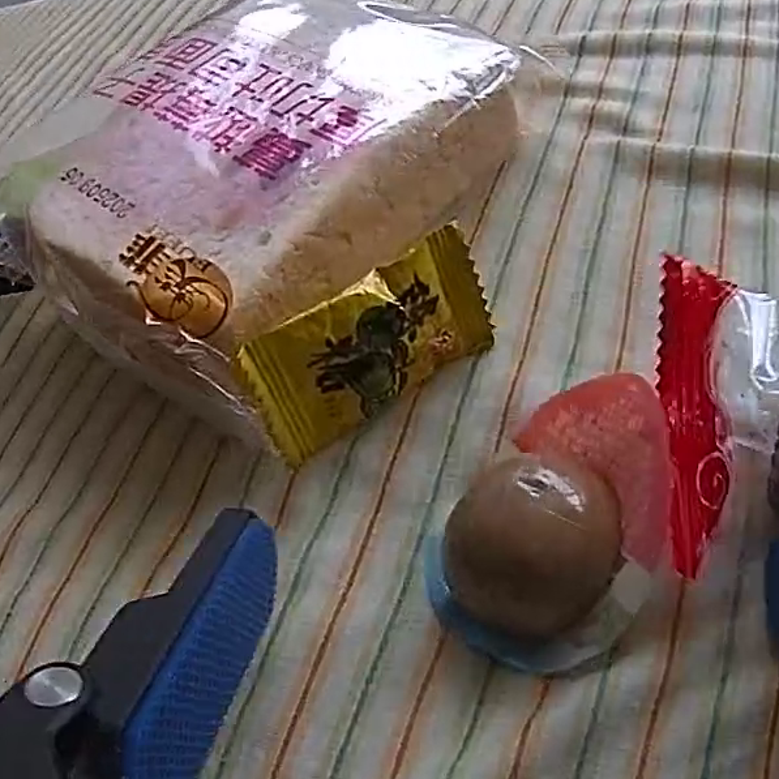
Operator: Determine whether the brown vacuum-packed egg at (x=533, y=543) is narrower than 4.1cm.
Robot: Yes.
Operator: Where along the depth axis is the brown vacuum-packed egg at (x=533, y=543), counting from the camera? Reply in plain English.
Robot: The brown vacuum-packed egg at (x=533, y=543) is at a depth of 11.2cm.
